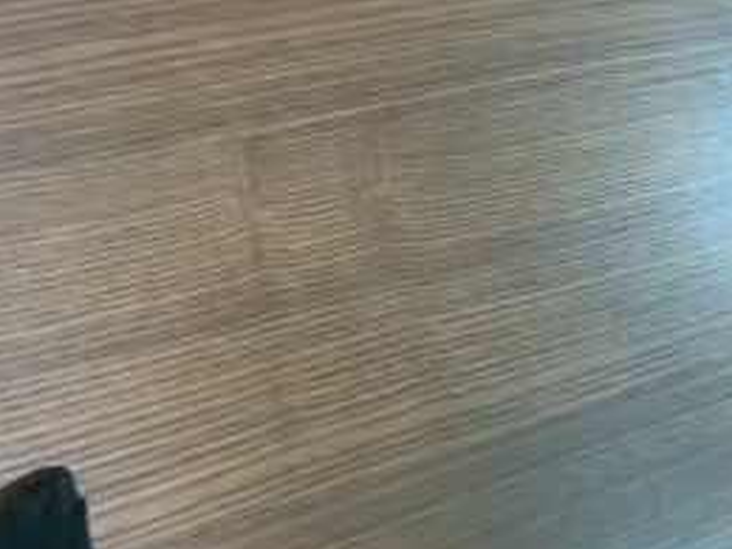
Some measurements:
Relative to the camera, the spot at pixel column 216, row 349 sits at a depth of twenty-seven centimetres.
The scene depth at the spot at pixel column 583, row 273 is thirty centimetres.
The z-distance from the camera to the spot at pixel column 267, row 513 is twenty-seven centimetres.
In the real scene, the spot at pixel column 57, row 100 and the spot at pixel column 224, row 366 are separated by eight centimetres, point to point.
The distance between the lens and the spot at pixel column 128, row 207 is twenty-six centimetres.
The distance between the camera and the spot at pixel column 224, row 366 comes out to twenty-seven centimetres.
